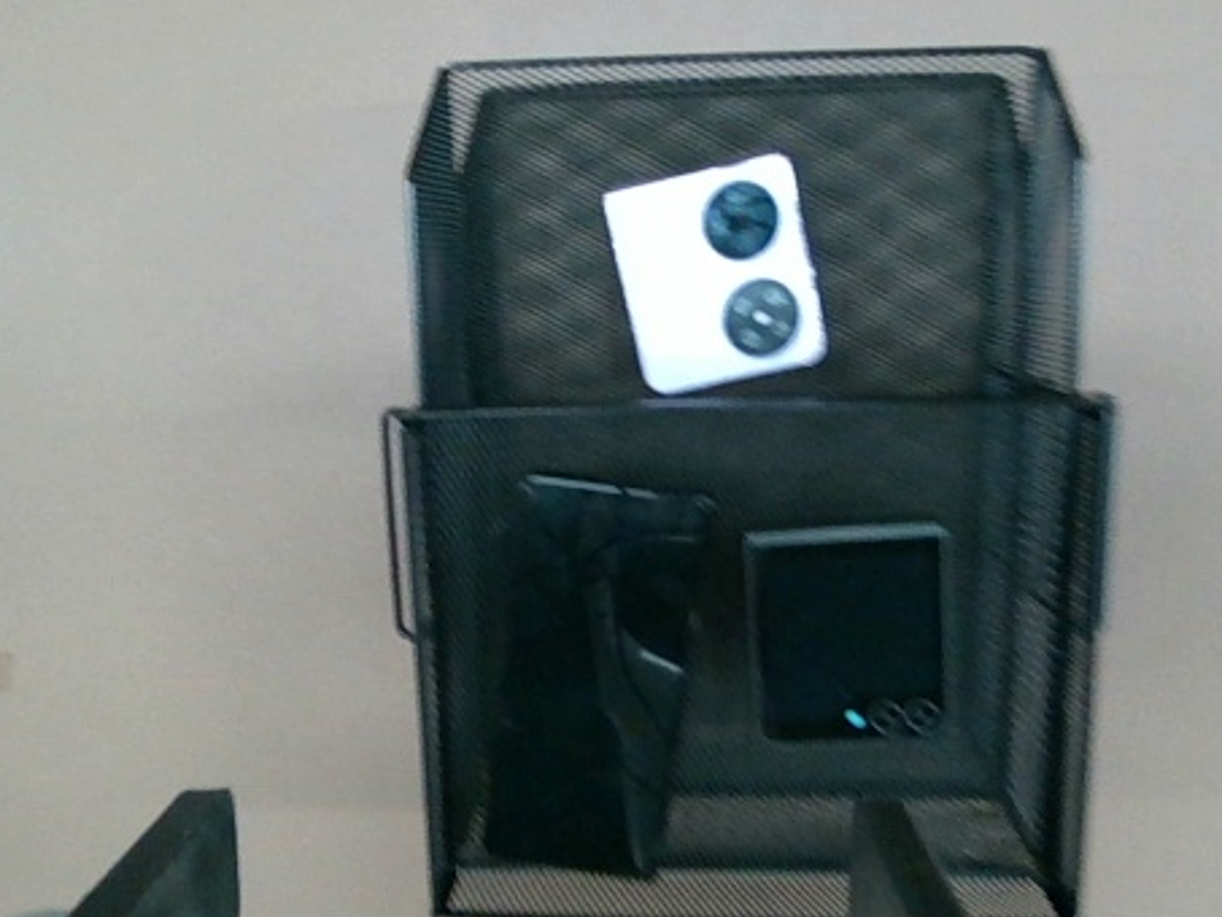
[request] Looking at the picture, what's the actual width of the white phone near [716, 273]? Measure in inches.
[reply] About 3.0in across.
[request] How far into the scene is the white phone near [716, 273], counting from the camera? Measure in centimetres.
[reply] I'd estimate 42.2cm.
